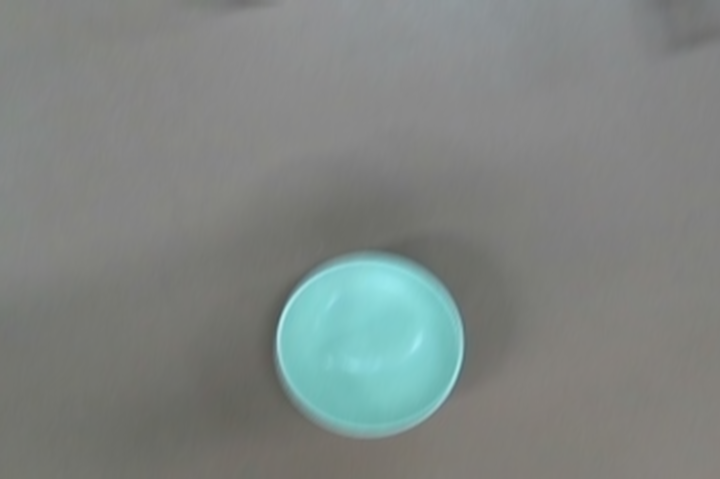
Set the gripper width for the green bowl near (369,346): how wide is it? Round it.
14 cm
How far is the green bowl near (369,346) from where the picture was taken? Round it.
61 cm
